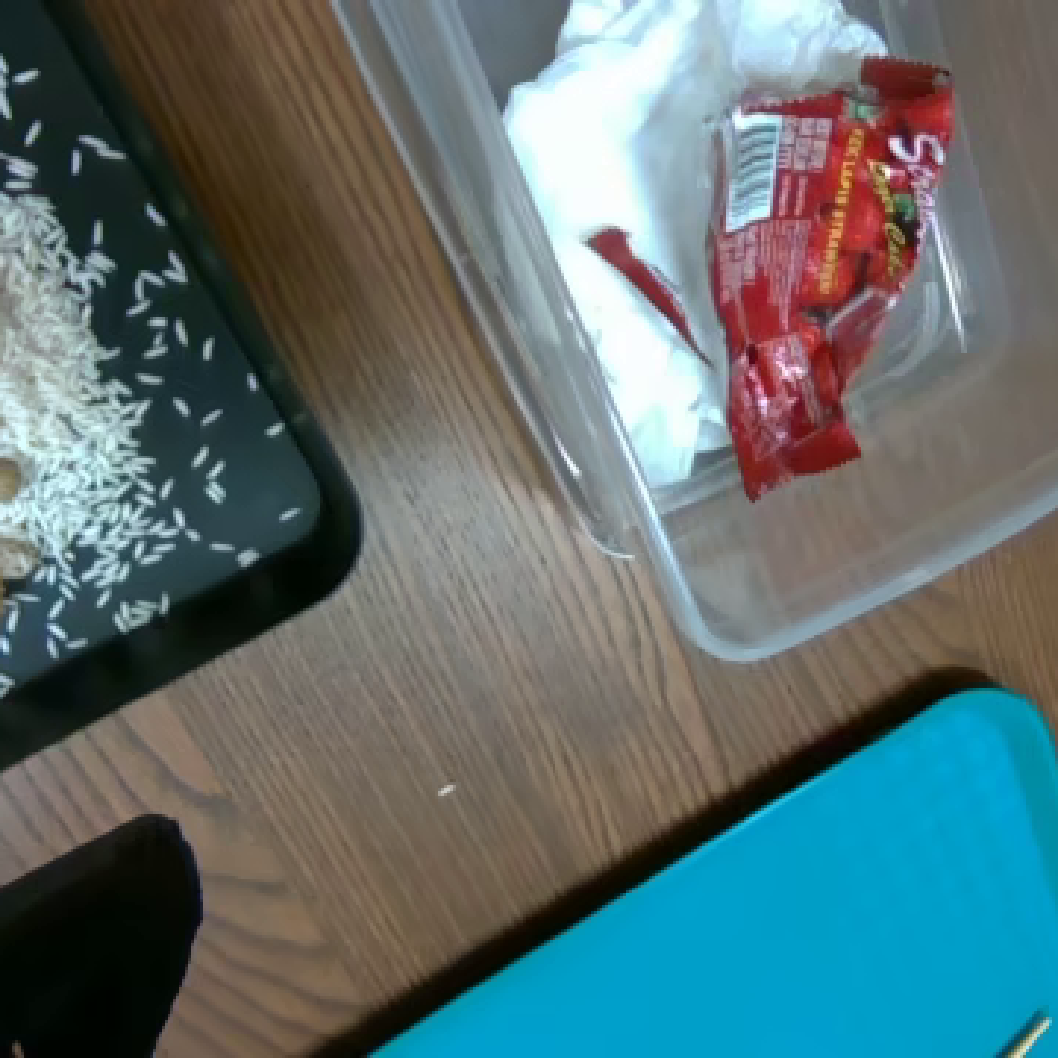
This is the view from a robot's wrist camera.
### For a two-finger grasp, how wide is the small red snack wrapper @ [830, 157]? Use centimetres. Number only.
6.0

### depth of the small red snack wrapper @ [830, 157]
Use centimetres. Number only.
26.7

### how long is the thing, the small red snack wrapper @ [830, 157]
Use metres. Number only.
0.113

